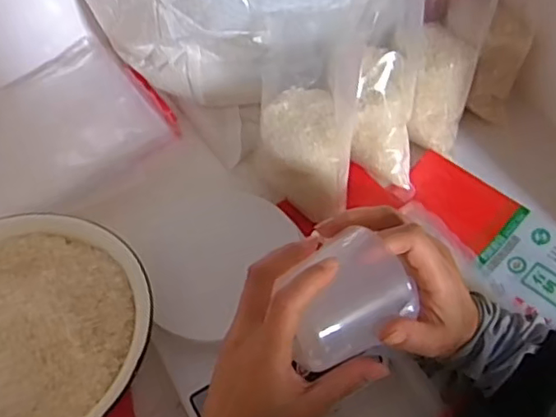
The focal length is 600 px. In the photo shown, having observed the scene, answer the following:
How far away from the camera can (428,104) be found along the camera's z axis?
0.566 meters

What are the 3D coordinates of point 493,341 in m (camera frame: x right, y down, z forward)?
(0.151, 0.093, 0.407)

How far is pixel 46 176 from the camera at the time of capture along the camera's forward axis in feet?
1.966

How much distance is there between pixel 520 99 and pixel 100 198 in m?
0.446

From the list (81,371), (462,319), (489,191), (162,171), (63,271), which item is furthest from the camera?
(162,171)

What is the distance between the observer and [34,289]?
0.484m

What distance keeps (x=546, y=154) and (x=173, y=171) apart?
1.276 feet

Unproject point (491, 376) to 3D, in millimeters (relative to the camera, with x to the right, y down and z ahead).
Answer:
(151, 118, 409)

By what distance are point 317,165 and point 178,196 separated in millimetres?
177

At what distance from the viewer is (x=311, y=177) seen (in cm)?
51.1

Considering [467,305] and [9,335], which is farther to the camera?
[9,335]

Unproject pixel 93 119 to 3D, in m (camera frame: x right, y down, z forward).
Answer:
(-0.183, -0.088, 0.630)

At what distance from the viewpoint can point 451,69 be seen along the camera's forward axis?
54.3cm

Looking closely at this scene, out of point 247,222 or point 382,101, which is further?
point 247,222

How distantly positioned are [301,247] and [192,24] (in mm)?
240

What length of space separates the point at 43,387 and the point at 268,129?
262 millimetres

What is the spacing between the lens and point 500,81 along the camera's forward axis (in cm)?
59.1

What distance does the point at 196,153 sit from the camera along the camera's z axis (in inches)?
24.15

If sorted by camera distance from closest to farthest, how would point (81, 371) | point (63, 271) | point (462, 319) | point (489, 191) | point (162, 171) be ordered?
point (462, 319), point (81, 371), point (63, 271), point (489, 191), point (162, 171)

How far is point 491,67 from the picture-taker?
23.26 inches

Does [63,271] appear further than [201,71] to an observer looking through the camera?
No

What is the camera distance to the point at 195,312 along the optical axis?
0.618 meters

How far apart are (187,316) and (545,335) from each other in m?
0.346
